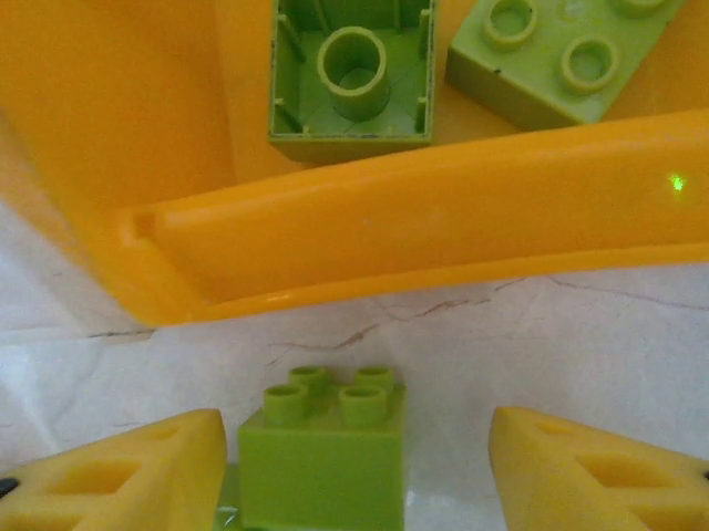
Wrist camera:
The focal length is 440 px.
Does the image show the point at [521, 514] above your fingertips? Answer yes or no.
No.
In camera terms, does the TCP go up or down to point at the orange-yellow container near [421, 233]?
Up, in the image.
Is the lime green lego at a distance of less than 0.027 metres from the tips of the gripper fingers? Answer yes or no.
Yes.
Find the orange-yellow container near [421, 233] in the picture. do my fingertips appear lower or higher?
In the picture, the fingertips appear lower than the orange-yellow container near [421, 233].
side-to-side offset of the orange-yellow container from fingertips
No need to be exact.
Around 0.01 metres to the right.
